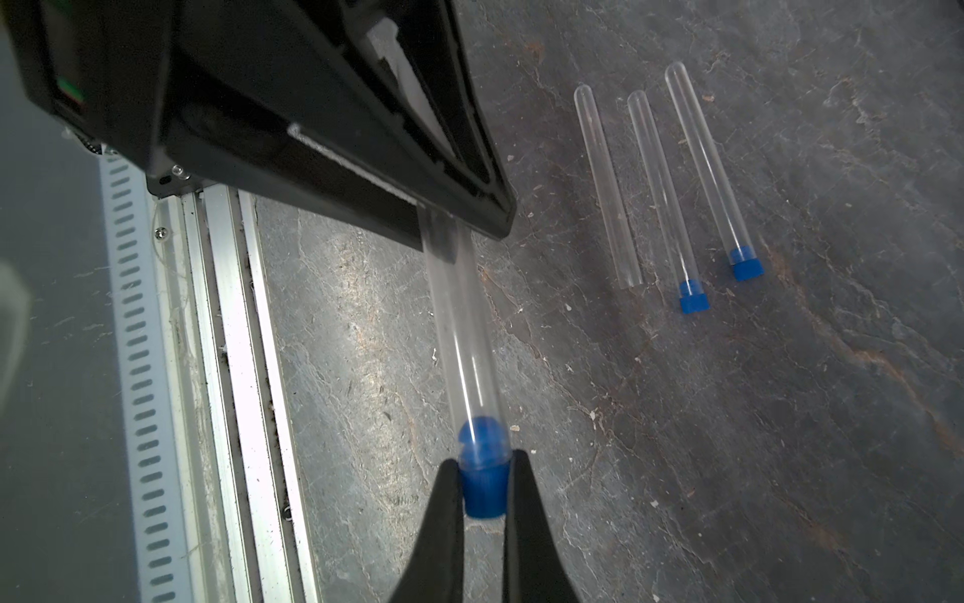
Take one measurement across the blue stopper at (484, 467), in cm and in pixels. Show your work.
Real span ≈ 1.2 cm
Endpoints: (459, 470), (509, 465)
Span in pixels = sqrt((509 - 459)^2 + (470 - 465)^2) = 50 px
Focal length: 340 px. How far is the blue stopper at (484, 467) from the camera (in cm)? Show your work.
Depth = focal length * real span / span in pixels = 340 * 1.2 / 50 = 8.2 cm
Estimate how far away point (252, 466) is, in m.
0.249
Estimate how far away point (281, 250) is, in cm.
27.0
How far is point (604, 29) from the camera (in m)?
0.275
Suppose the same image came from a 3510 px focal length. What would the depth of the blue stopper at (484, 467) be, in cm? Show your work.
Depth = focal length * real span / span in pixels = 3510 * 1.2 / 50 = 84.2 cm
